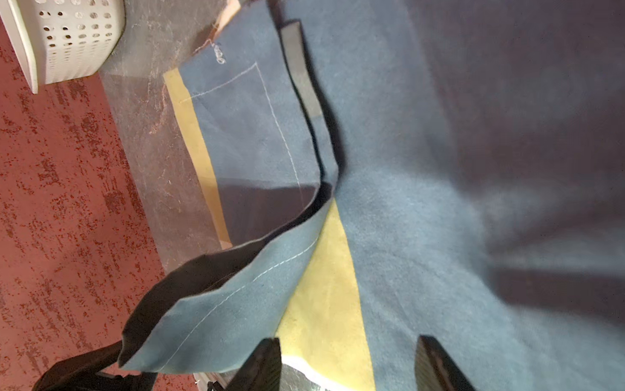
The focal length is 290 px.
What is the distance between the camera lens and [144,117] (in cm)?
41.5

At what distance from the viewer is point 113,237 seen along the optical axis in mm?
651

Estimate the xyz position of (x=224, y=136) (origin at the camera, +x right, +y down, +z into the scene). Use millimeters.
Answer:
(-59, -38, 203)

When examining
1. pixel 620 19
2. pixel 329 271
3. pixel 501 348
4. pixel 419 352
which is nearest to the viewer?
pixel 620 19

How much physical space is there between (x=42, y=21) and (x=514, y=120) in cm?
39.1

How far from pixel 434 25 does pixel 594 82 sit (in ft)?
0.16

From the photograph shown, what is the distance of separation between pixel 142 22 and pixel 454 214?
35.6 cm

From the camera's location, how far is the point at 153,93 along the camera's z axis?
1.164 feet

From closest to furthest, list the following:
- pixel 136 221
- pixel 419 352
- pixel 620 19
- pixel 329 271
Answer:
pixel 620 19, pixel 419 352, pixel 329 271, pixel 136 221

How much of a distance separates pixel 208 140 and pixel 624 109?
0.742 ft

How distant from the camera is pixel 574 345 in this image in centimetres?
9.0

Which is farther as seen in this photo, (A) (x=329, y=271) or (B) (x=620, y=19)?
(A) (x=329, y=271)

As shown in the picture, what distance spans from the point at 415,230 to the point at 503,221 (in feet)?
0.11

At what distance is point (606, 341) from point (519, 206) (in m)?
0.05

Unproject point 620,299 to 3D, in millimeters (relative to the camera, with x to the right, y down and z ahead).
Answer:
(93, 29, 77)

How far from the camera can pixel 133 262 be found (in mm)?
678

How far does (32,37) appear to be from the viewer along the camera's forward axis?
288 mm

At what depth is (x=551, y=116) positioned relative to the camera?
7.7 cm

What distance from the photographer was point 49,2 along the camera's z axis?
0.945 ft

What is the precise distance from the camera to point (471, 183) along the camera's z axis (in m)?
0.10

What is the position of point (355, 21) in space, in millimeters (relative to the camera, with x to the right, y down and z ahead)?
(17, -62, 107)

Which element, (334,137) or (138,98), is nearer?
(334,137)
